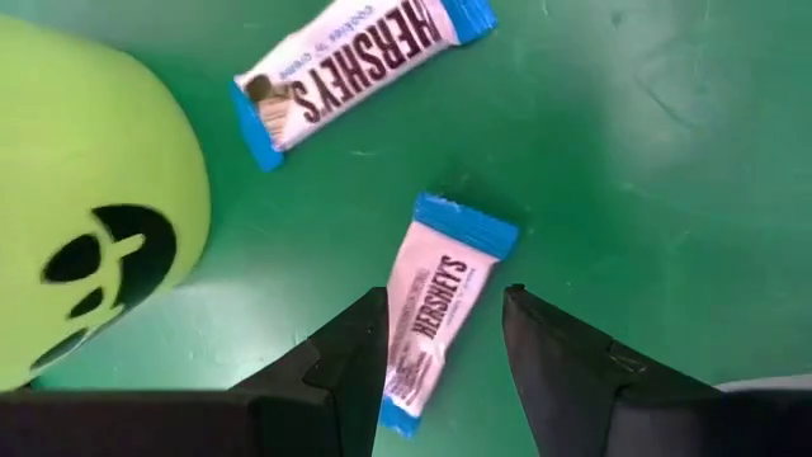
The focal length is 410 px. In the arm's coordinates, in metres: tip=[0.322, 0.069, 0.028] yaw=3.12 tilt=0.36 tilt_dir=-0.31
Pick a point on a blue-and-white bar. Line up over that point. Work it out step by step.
Blue-and-white bar: at (456, 259)
Going straight down, the gripper lands at: (467, 273)
Offset right in the picture ~ -0.004 m
Offset up in the picture ~ 0.005 m
Picture right, in the arm's axes = (cos(yaw), sin(yaw)) = (cos(3.12), sin(3.12)) = (-1.000, 0.022)
Picture up, in the arm's axes = (-sin(yaw), cos(yaw)) = (-0.022, -1.000)
Move = offset right * picture right + offset up * picture up = -0.004 * (-1.000, 0.022) + 0.005 * (-0.022, -1.000) = (0.004, -0.005) m
Goal = tip + move = (0.322, 0.069) + (0.004, -0.005) = (0.326, 0.064) m
Distance to move = sqrt(0.004**2 + (-0.005)**2) = 0.006 m
Already lined up (within 0.02 m)? 0.006 < 0.02, so yes
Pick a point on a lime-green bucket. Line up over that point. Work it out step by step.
Lime-green bucket: at (90, 191)
Going straight down, the gripper lands at: (467, 273)
Offset right in the picture ~ -0.101 m
Offset up in the picture ~ 0.029 m
Picture right, in the arm's axes = (cos(yaw), sin(yaw)) = (cos(3.12), sin(3.12)) = (-1.000, 0.022)
Picture up, in the arm's axes = (-sin(yaw), cos(yaw)) = (-0.022, -1.000)
Move = offset right * picture right + offset up * picture up = -0.101 * (-1.000, 0.022) + 0.029 * (-0.022, -1.000) = (0.100, -0.031) m
Goal = tip + move = (0.322, 0.069) + (0.100, -0.031) = (0.422, 0.038) m
Distance to move = sqrt(0.100**2 + (-0.031)**2) = 0.105 m
Already lined up (within 0.02 m)? 0.105 >= 0.02, so no
